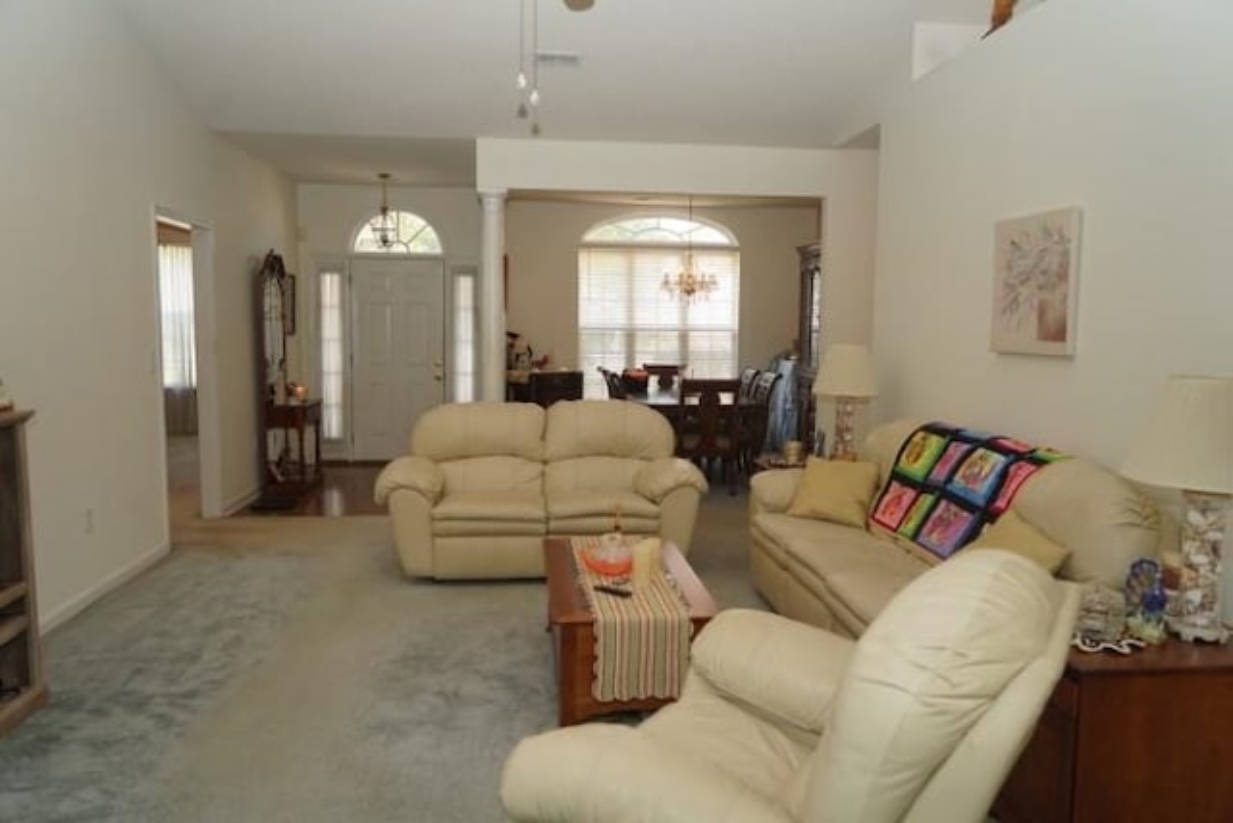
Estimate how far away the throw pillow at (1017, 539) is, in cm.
303.7
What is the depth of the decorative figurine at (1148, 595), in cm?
250.4
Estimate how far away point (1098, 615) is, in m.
2.461
